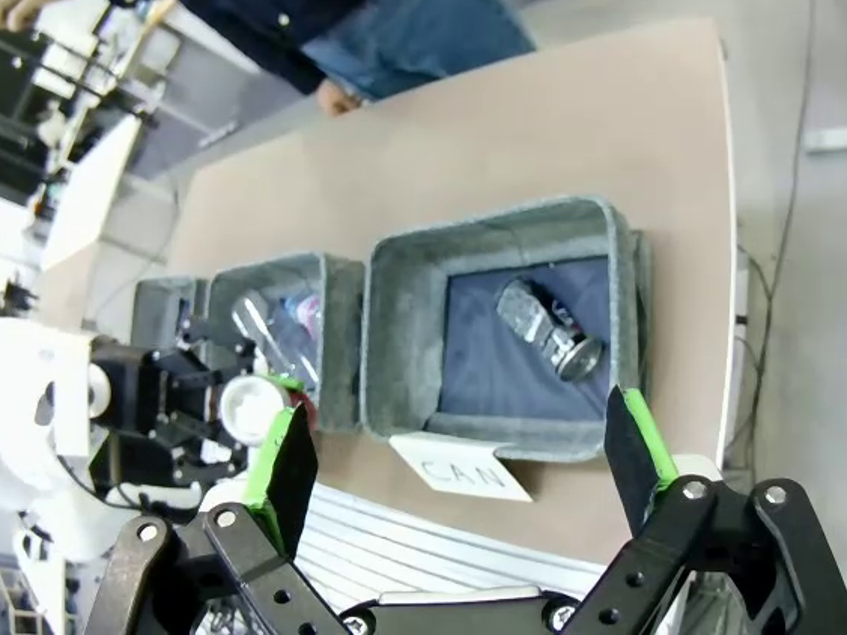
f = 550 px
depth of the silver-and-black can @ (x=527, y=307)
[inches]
20.8in

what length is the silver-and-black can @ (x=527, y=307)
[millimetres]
119mm

